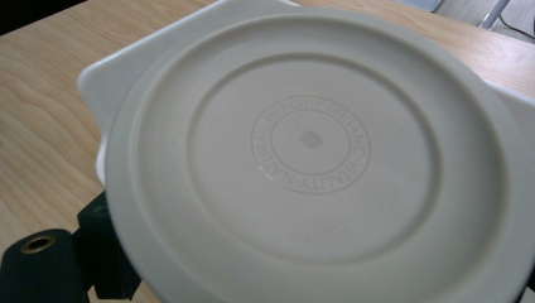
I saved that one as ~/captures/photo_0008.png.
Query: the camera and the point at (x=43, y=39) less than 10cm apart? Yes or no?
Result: No
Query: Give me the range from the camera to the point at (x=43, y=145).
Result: 21.9cm
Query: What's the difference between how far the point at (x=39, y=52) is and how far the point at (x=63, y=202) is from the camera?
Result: 10.2cm
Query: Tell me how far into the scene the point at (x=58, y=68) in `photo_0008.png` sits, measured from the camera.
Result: 27.5cm
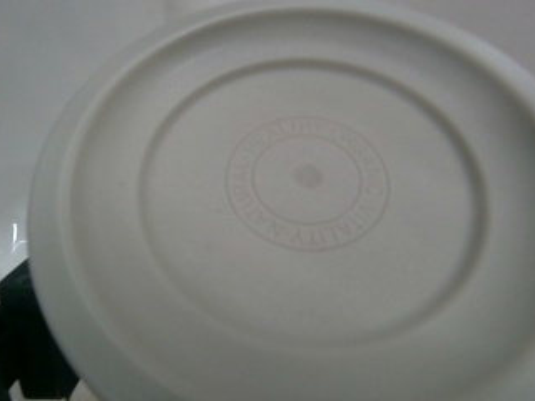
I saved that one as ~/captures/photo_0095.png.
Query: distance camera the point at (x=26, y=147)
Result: 13.5cm
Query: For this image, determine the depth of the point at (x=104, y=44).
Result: 14.1cm
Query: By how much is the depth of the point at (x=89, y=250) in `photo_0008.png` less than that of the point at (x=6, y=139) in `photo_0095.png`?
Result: 6.4cm
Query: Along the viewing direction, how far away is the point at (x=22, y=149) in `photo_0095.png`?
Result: 13.4cm
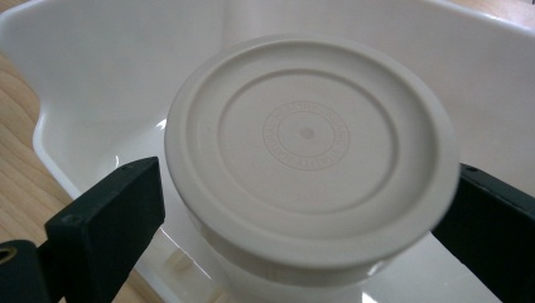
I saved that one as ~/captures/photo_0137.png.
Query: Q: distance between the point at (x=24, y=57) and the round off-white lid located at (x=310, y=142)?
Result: 12.1cm
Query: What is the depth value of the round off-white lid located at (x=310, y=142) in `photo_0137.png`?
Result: 7.9cm
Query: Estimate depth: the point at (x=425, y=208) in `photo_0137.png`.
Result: 6.2cm
